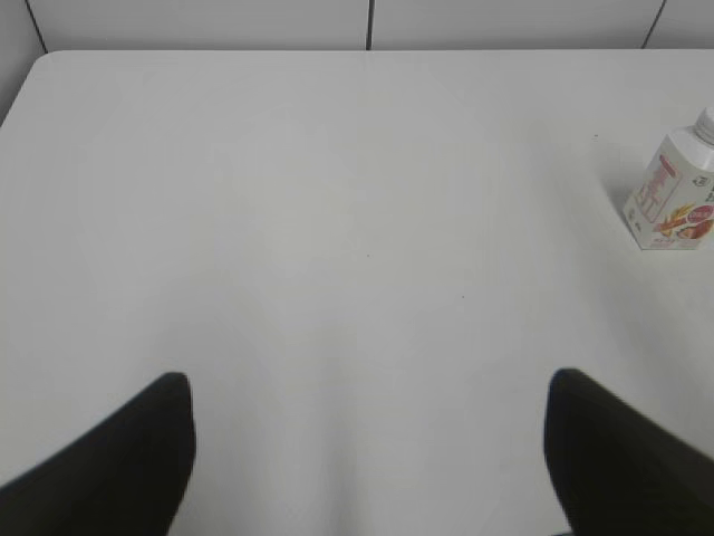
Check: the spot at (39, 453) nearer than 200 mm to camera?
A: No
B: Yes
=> A: No
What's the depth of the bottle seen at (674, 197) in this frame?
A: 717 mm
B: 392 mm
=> B: 392 mm
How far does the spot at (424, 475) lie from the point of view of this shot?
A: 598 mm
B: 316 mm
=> B: 316 mm
